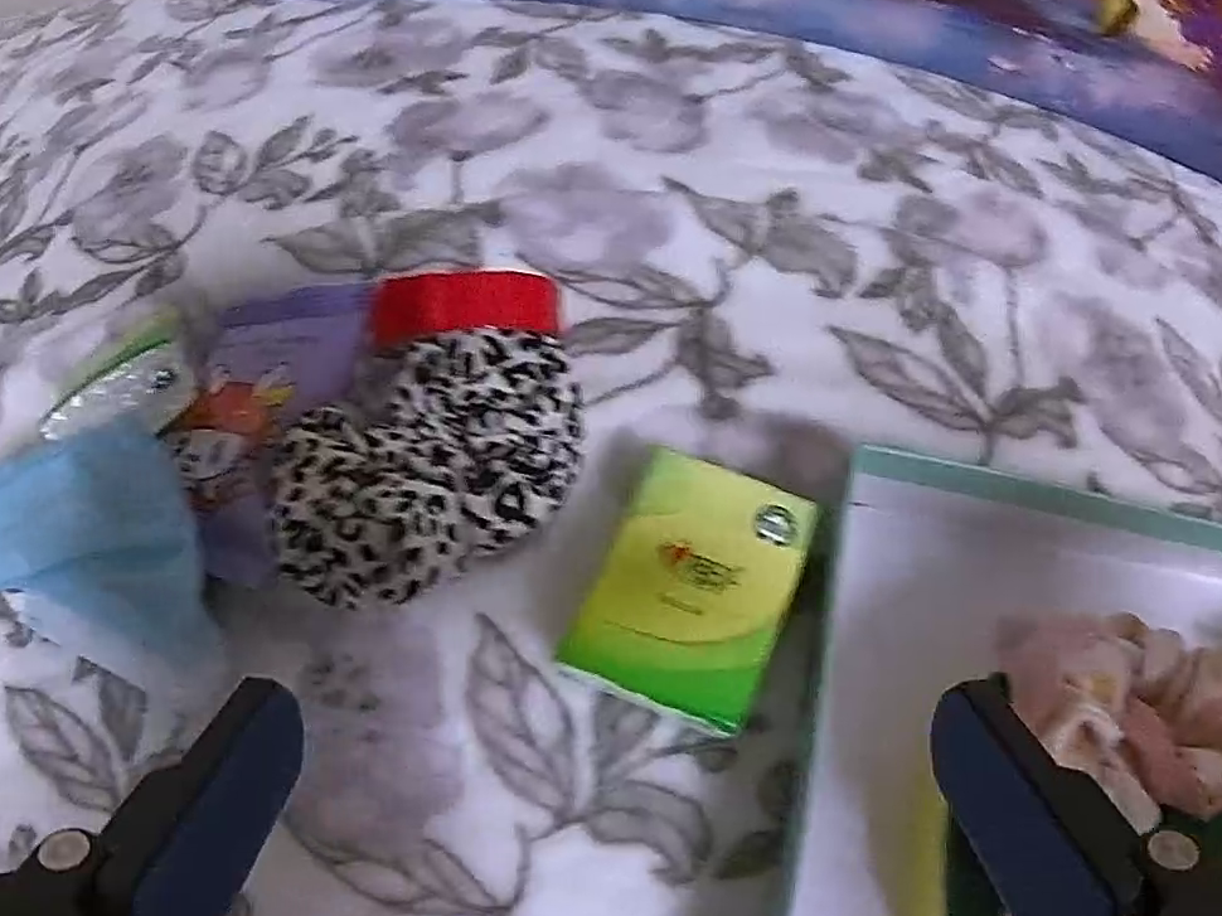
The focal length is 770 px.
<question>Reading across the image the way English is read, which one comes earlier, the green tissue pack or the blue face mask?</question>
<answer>The blue face mask</answer>
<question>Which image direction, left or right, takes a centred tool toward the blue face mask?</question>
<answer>Left</answer>
